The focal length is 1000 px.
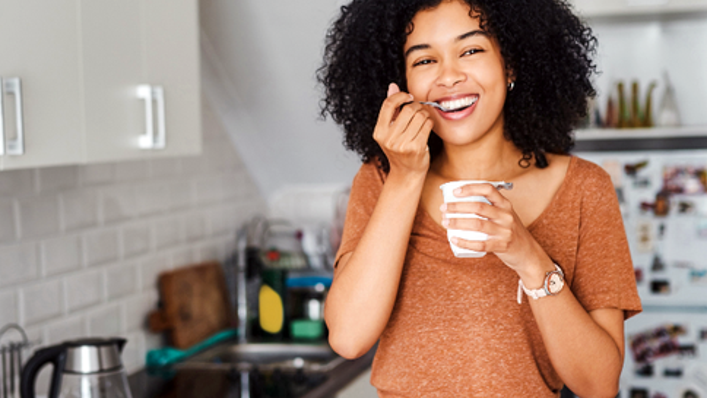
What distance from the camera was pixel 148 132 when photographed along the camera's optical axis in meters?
2.03

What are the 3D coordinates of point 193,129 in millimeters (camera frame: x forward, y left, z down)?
(2267, 363, -158)

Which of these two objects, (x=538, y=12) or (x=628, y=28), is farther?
(x=628, y=28)

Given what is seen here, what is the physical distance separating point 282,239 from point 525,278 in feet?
7.50

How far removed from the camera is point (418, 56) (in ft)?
4.67

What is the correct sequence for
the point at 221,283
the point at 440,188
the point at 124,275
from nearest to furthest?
the point at 440,188 → the point at 124,275 → the point at 221,283

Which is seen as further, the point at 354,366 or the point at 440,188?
the point at 354,366

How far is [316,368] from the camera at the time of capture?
9.01 feet

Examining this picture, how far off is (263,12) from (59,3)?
4.11ft

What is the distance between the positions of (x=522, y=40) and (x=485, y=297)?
0.38 m

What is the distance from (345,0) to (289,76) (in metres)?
0.39

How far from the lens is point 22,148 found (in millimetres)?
1572

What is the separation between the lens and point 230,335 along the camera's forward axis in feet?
10.3

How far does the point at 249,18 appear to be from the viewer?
2.92 meters

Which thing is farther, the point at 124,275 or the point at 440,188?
the point at 124,275

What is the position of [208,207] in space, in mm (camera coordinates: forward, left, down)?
(3145, 458, 25)

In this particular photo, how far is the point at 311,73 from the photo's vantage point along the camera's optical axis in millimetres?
3083

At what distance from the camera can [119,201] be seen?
102 inches

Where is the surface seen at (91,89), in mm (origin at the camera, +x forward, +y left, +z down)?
(1810, 475, -197)

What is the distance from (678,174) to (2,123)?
2708 mm

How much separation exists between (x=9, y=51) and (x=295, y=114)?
5.70ft

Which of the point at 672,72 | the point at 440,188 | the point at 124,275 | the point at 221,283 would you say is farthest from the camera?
the point at 672,72

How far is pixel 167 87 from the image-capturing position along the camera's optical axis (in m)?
2.12
